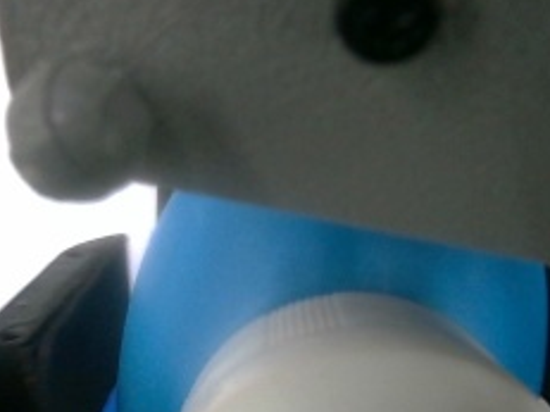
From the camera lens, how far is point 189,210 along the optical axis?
98mm

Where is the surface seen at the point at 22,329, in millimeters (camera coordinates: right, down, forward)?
(-41, 20, 82)

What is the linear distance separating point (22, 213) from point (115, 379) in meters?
0.303

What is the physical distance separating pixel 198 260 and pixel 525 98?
0.216 feet

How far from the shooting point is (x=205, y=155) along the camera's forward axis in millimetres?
48

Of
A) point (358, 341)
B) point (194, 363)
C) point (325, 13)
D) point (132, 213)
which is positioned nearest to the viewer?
point (325, 13)

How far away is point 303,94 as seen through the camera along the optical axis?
0.044 m

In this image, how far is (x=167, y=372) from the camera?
3.74 inches

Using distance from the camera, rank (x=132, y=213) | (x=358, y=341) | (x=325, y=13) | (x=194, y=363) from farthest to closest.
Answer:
(x=132, y=213) > (x=194, y=363) > (x=358, y=341) > (x=325, y=13)

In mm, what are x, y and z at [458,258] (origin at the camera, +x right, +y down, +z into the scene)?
(32, 9, 89)

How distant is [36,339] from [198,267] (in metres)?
0.030

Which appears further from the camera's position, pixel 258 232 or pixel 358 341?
pixel 258 232

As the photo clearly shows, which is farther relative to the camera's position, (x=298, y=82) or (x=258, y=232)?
(x=258, y=232)

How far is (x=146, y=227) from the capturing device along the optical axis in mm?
367

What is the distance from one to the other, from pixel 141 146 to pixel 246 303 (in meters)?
0.047

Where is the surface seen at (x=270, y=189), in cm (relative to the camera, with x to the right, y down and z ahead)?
(0.0, -0.2, 4.9)

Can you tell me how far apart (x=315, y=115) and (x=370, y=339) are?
0.126ft

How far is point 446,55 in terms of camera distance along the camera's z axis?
0.137ft

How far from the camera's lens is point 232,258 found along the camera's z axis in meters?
0.093

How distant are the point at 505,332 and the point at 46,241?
35.0 centimetres

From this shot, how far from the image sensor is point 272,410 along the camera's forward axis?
0.209 ft

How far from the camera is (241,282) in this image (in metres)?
0.092

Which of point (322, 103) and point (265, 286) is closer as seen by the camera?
point (322, 103)
